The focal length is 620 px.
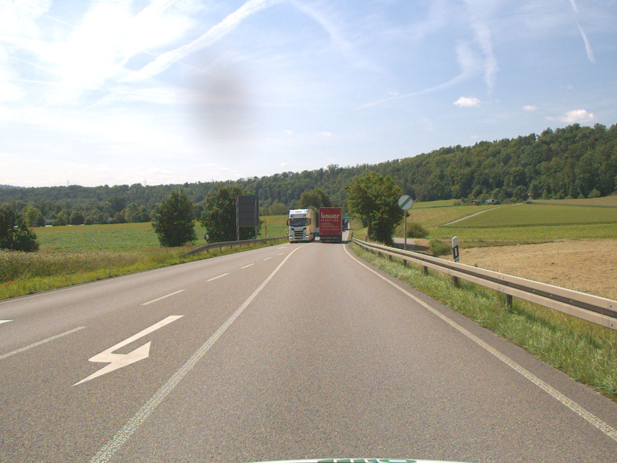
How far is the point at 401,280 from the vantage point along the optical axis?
18.4 meters

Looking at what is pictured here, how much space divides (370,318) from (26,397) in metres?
5.99

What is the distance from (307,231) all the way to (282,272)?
54.7 meters

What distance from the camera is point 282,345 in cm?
821

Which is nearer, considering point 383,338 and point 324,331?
point 383,338

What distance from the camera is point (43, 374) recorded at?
6664mm

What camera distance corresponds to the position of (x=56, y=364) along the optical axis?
7205 mm

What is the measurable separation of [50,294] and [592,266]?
5277 centimetres

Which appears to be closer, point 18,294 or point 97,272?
point 18,294

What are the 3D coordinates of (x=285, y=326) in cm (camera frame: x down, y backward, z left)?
(141, -971, 35)

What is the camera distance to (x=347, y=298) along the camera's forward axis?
44.2 ft

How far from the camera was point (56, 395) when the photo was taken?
5827 millimetres

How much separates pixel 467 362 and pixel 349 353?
4.66ft

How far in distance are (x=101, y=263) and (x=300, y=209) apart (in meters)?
54.1

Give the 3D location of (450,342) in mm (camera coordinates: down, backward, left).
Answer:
(1422, -8298, -1903)

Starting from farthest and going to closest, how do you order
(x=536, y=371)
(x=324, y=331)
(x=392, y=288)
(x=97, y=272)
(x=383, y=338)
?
(x=97, y=272)
(x=392, y=288)
(x=324, y=331)
(x=383, y=338)
(x=536, y=371)

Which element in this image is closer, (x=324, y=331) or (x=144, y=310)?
(x=324, y=331)

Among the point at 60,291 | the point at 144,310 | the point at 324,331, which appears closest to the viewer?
the point at 324,331

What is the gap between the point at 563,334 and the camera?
7.68 metres

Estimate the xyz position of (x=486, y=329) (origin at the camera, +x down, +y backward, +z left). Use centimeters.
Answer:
(143, -943, -272)

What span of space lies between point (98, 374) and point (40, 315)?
232 inches

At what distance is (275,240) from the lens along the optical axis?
75.4m

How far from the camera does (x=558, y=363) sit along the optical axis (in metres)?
6.95
